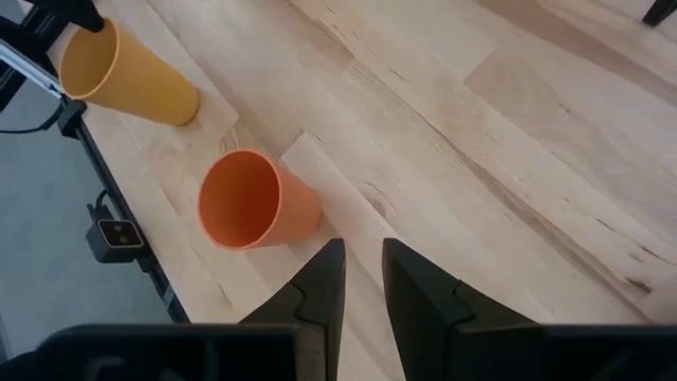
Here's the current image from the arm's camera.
Query: To make space for a caption beside the orange-red cup located at column 259, row 206, away from the yellow-orange cup located at column 113, row 74, should the image be padded on the right or left edge?
Result: right
Query: Would the orange-red cup located at column 259, row 206 have a bigger row number than the yellow-orange cup located at column 113, row 74 in an image array where row 0 is the top?
Result: yes
Query: In OpenGL-style texture coordinates with v = 0 at the bottom of the image, which has the smaller v, the yellow-orange cup located at column 113, row 74 or the orange-red cup located at column 259, row 206?
Result: the orange-red cup
Query: Tap the orange-red cup located at column 259, row 206 on its left side, camera view. Does the orange-red cup located at column 259, row 206 end up farther or closer, relative to the yellow-orange cup located at column 113, row 74?
Result: farther
